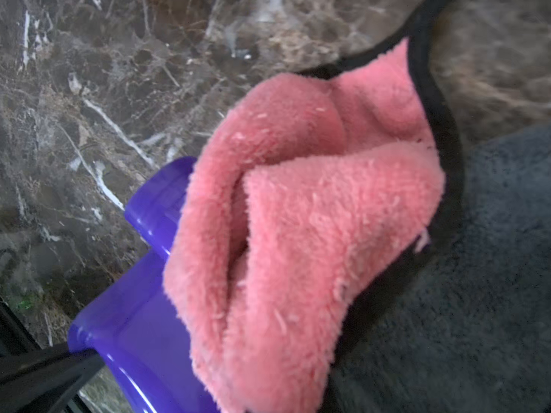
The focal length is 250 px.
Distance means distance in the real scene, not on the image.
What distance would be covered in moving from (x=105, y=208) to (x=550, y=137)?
0.256m

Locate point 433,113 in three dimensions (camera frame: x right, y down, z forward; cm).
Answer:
(5.8, -3.2, 8.7)

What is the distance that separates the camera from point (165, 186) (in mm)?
127

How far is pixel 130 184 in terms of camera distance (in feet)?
0.609

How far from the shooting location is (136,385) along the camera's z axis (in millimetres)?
131

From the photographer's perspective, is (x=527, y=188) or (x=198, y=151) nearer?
(x=527, y=188)

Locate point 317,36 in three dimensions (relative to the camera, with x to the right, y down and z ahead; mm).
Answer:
(21, -77, 120)

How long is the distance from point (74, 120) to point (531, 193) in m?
0.279

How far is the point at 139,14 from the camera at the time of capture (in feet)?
0.545

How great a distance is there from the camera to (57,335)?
0.816ft

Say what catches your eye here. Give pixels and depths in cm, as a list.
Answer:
- cloth (295, 230): 6.6 cm

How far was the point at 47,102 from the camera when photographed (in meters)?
0.217

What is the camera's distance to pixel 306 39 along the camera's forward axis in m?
0.122

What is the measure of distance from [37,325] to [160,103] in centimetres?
24.6

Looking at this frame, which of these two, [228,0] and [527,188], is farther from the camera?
[228,0]

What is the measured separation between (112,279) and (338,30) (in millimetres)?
221

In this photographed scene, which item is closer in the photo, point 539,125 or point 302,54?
point 539,125

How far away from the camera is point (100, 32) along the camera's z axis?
7.20 inches
